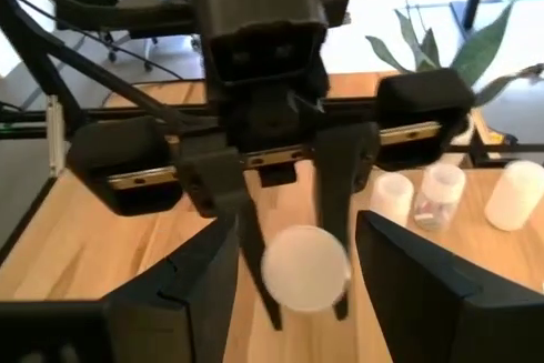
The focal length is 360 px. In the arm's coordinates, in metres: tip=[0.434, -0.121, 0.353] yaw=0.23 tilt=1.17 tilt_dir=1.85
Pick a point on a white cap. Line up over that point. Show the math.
White cap: pixel (304, 259)
Going straight down, the gripper lands at: (303, 227)
Gap right in the image ~ 0.000 m
Gap up in the image ~ -0.009 m
Image right, in the arm's axes = (cos(yaw), sin(yaw)) = (cos(0.23), sin(0.23)) = (0.974, 0.228)
Image up, in the arm's axes = (-sin(yaw), cos(yaw)) = (-0.228, 0.974)
Move = gap right * image right + gap up * image up = 0.000 * (0.974, 0.228) + (-0.009) * (-0.228, 0.974) = (0.002, -0.009) m
Goal = tip + move = (0.434, -0.121) + (0.002, -0.009) = (0.436, -0.130) m
Length of the move = sqrt(0.002**2 + (-0.009)**2) = 0.009 m
Lined up already (within 0.02 m)? 0.009 < 0.02, so yes
